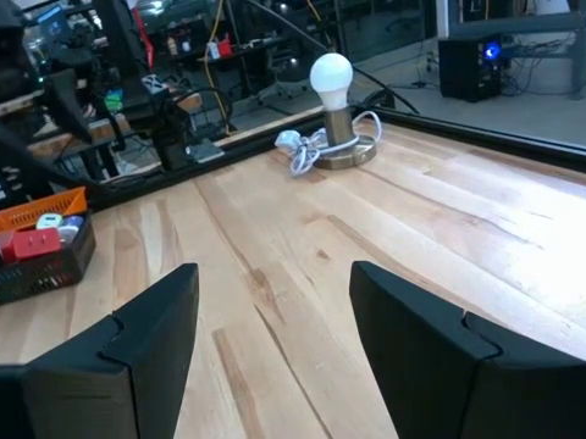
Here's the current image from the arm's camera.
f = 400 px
true width of the white bulb at (333, 71)	58 millimeters
the white bulb at (333, 71) span	82 millimeters
